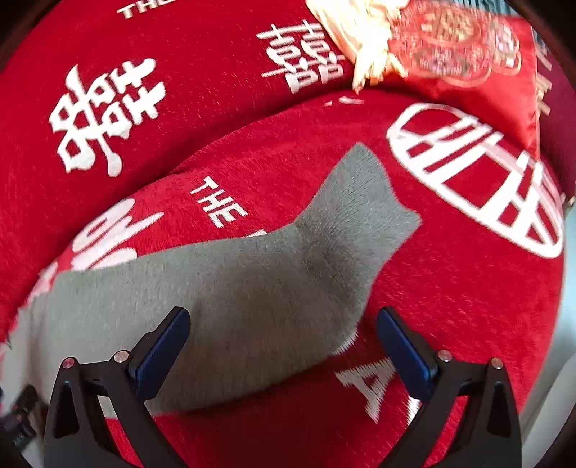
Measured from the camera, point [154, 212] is 22.6 cm away.
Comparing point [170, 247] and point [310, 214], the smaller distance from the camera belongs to point [310, 214].
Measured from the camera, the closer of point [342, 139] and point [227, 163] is point [342, 139].
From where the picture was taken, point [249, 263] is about 15.6 cm away.
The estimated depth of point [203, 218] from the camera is 21.0 cm.
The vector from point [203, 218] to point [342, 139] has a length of 17.4 cm.
